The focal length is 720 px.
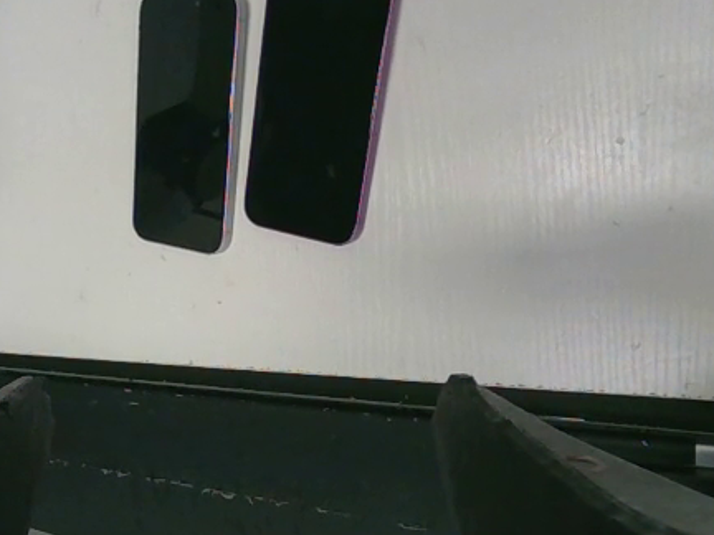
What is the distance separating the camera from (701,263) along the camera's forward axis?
0.320 metres

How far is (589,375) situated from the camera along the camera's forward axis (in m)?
0.344

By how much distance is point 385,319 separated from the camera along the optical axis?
381mm

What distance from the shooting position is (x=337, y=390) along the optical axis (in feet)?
1.314

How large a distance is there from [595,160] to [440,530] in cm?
20.3

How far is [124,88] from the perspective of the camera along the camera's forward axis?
17.01 inches

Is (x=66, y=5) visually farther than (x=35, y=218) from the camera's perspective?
No

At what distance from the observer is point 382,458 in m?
0.393

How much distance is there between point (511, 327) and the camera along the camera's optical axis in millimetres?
355

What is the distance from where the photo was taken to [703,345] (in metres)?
0.324

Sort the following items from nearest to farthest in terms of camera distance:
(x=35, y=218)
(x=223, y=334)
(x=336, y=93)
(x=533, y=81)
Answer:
(x=533, y=81) → (x=336, y=93) → (x=223, y=334) → (x=35, y=218)

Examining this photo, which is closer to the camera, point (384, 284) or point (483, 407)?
point (483, 407)

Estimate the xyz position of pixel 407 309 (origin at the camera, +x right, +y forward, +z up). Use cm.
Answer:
(2.4, 37.6, -2.2)

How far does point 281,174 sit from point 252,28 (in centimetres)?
8.1

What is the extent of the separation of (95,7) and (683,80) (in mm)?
330

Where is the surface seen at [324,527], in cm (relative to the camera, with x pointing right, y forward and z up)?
(-2.0, 41.4, -15.3)

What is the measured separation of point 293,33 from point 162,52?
0.087 m

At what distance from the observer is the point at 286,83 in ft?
1.239

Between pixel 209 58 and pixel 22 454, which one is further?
pixel 209 58

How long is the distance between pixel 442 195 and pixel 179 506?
27.1 centimetres

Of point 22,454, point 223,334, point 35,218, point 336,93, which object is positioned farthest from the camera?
point 35,218

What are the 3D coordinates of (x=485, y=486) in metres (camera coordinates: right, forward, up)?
(0.021, 0.122, -0.037)

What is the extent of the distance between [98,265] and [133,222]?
0.161ft
